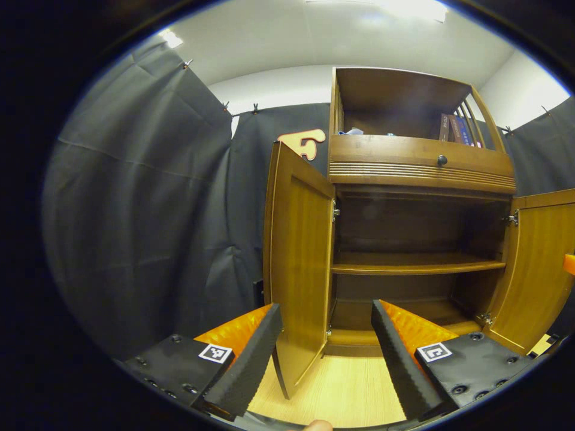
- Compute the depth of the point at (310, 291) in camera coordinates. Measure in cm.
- Somewhere near 33.6cm.
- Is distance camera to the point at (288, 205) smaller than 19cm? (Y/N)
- N
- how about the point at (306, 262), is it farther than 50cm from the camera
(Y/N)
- N
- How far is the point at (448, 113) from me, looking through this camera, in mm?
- The depth is 529mm.
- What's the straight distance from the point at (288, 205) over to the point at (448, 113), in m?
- Approximately 0.947m.
